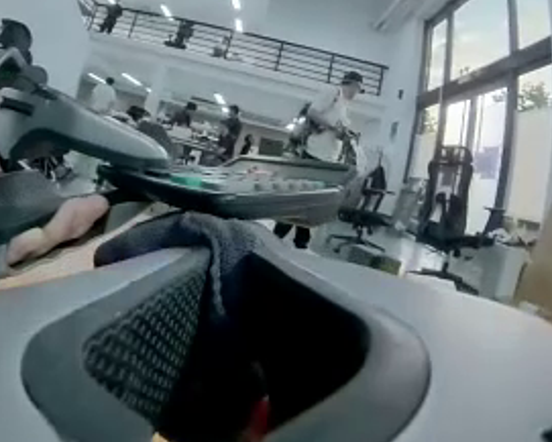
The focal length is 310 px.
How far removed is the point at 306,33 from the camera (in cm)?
570.6

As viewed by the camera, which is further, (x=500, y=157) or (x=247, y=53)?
(x=247, y=53)

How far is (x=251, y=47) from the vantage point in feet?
19.14

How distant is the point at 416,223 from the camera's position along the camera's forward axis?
5.07 m

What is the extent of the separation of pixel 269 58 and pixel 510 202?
5092 millimetres

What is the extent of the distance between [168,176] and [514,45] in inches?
183.02

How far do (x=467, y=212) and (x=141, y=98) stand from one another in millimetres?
6561

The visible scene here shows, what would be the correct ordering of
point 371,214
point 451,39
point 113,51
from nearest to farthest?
point 371,214, point 451,39, point 113,51

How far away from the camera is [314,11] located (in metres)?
5.53

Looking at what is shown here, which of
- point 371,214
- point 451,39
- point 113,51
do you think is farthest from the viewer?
point 113,51

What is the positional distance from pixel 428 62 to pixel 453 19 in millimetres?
973

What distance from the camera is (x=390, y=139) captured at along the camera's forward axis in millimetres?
5753

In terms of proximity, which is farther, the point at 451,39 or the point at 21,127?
the point at 451,39

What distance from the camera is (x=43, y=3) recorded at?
260.9 cm

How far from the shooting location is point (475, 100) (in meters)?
3.85

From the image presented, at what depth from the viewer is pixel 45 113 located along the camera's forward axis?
14.7cm

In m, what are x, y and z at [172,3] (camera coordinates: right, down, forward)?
(-2.318, -4.755, 5.405)

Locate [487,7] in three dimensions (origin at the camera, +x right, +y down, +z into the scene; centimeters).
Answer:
(334.6, -282.5, 342.7)

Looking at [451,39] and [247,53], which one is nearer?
[451,39]

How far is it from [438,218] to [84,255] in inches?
99.85

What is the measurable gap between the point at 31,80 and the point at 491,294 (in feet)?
9.85

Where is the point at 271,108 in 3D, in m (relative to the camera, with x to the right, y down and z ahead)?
(-0.054, -2.328, 6.230)

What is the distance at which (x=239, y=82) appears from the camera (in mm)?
5928
